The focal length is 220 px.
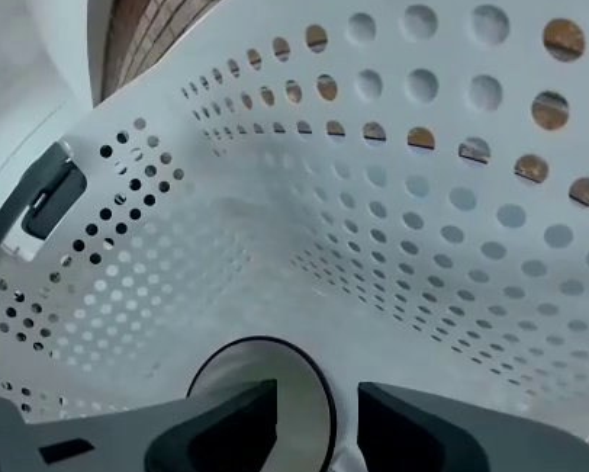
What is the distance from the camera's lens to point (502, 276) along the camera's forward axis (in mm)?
61

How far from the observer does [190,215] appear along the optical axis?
0.601 ft

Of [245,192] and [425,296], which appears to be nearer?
[425,296]

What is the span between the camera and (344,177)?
0.093m

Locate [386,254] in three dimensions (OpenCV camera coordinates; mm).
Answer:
(47, 9, 106)

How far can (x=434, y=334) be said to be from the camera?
120 mm

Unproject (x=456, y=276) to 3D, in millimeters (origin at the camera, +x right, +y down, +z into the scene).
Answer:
(70, 15, 80)

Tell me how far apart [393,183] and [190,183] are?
159mm

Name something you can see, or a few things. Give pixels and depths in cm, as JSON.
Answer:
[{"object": "basket", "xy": [501, 193], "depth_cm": 4.9}]

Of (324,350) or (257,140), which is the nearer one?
(257,140)

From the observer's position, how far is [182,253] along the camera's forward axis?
0.185 m

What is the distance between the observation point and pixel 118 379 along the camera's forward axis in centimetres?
16.4

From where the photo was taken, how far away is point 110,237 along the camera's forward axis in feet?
0.467

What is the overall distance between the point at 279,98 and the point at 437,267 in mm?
99

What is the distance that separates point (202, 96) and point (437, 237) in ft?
0.479

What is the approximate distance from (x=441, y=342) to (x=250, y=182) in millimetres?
175

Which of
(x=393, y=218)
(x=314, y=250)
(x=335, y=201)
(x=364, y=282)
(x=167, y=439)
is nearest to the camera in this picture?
(x=167, y=439)

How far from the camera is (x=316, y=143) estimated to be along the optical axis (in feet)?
0.296
